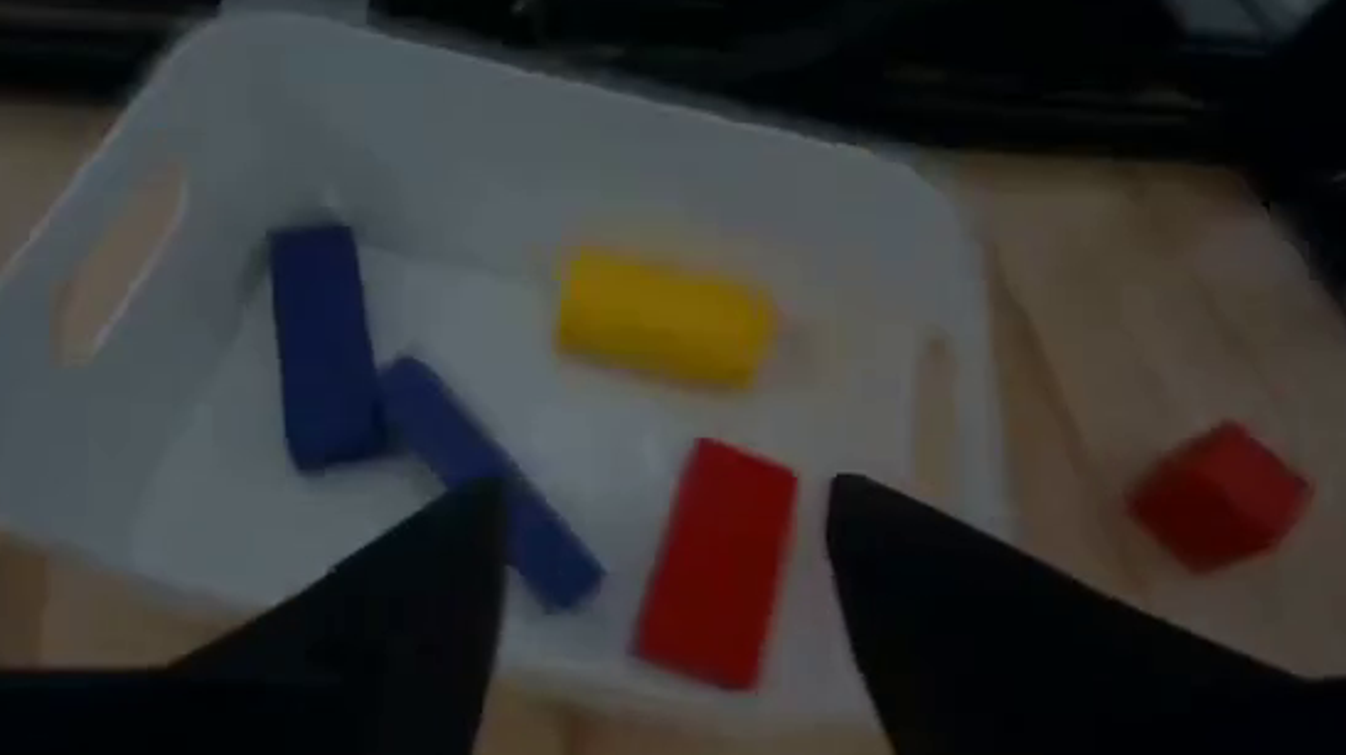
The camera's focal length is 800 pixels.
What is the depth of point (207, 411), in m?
0.223
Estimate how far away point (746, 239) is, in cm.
22.1
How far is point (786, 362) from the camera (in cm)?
26.2
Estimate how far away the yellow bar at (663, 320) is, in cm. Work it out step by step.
Actual span ≈ 6.2 cm
Opposite edges: (561, 296), (772, 347)
Span in the image = √((772 - 561)² + (347 - 296)²) = 217 px
Depth = focal length · actual span / span in the image = 800 · 6.2 / 217 = 22.9 cm
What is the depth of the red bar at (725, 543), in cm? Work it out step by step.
Actual span ≈ 6.2 cm
Opposite edges: (692, 677), (748, 451)
Span in the image = √((748 - 692)² + (677 - 451)²) = 233 px
Depth = focal length · actual span / span in the image = 800 · 6.2 / 233 = 21.3 cm
